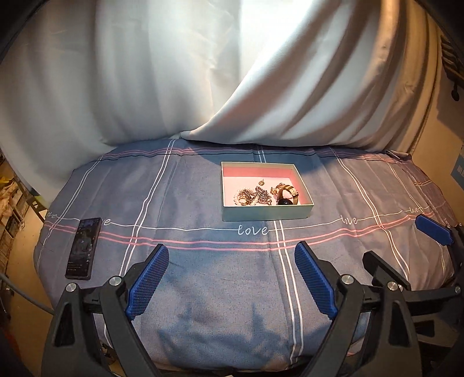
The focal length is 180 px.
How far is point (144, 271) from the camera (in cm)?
8.7
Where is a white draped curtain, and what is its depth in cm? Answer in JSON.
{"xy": [203, 72], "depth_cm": 41.2}
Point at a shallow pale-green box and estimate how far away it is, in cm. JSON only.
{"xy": [265, 213], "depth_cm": 36.7}
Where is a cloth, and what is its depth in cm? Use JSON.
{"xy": [203, 290], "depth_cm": 25.9}
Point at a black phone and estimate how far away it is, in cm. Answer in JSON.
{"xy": [83, 248], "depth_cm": 27.7}
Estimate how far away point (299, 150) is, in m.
0.587
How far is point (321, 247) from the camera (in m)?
0.329
